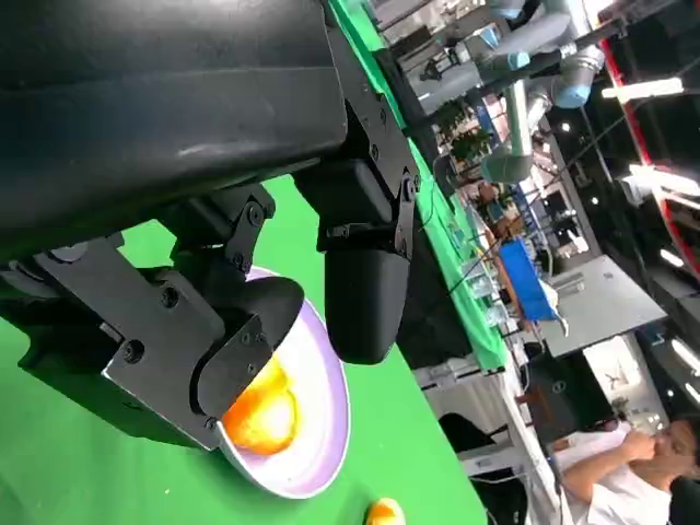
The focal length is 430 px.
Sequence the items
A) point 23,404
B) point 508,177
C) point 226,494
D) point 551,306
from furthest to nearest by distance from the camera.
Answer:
point 508,177 > point 551,306 > point 226,494 > point 23,404

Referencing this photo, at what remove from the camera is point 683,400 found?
387.9 cm

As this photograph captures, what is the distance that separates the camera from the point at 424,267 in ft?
3.51

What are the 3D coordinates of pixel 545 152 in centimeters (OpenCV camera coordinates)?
(213.7, -126.6, 484.1)

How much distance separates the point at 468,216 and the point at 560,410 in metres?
0.72

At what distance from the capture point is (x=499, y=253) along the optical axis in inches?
45.60

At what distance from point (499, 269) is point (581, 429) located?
0.60m

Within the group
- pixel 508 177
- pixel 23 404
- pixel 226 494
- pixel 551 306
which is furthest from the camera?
pixel 508 177

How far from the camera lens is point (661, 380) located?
4023mm

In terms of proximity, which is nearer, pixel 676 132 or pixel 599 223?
pixel 676 132

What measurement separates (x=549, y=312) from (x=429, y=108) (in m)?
0.87

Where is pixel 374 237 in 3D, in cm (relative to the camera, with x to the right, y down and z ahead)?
(0.6, -0.8, 13.7)

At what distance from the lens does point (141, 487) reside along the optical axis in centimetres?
23.9

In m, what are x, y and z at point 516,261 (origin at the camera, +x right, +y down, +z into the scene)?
(0.425, -0.006, 1.139)

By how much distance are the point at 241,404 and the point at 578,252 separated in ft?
17.61

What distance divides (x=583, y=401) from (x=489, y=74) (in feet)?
3.68

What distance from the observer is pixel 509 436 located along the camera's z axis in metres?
1.33

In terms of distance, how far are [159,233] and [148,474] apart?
177mm

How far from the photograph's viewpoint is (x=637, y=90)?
4.17 m

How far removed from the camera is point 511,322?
1.18 m

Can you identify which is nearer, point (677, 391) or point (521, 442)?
point (521, 442)

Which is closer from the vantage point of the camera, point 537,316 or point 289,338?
point 289,338

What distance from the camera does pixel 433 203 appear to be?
1138 mm
